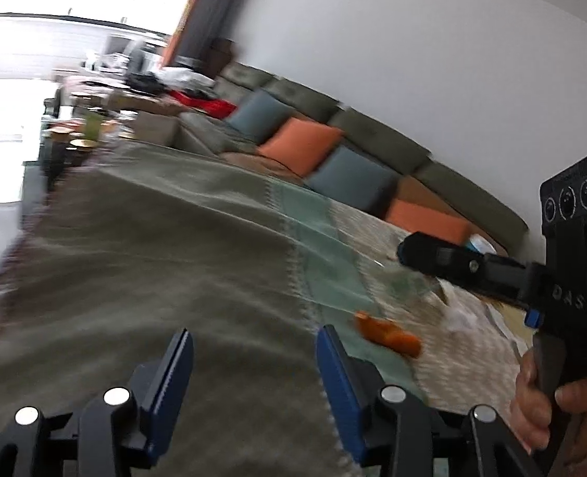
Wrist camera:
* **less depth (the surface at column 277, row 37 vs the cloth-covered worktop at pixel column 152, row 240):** the cloth-covered worktop at pixel column 152, row 240
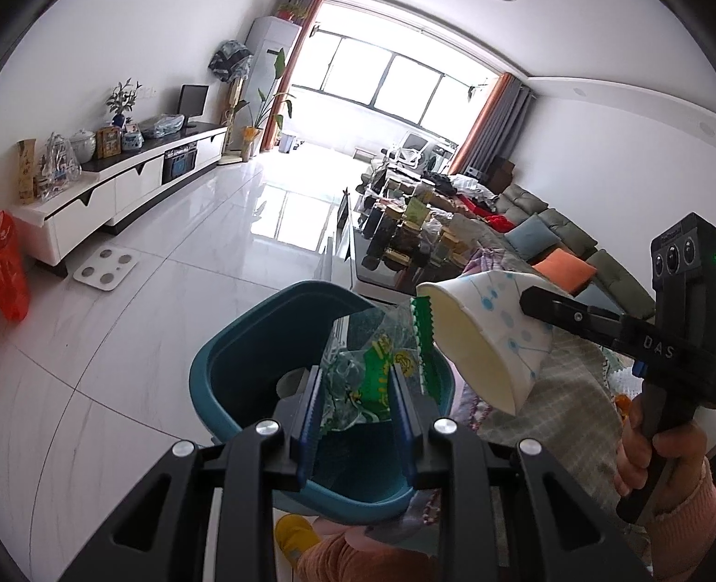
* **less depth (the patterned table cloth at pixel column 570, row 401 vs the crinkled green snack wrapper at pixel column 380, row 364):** the crinkled green snack wrapper
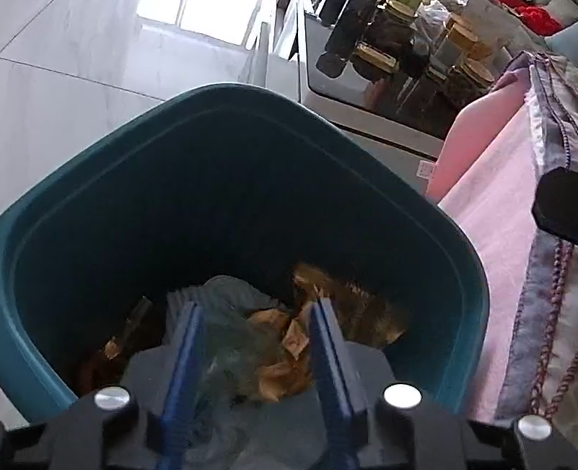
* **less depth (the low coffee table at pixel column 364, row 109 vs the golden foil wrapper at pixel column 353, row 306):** the golden foil wrapper
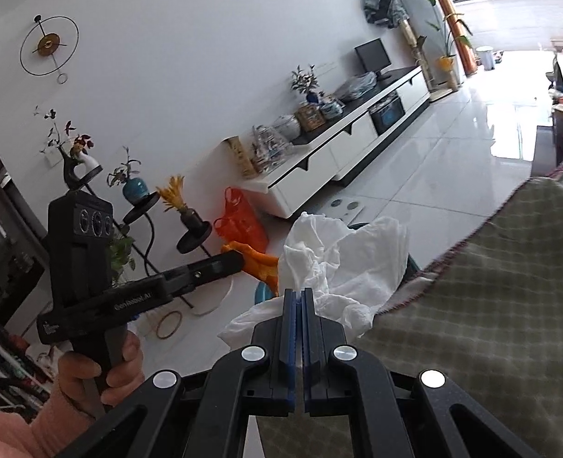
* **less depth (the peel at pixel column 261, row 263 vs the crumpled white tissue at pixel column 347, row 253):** the crumpled white tissue
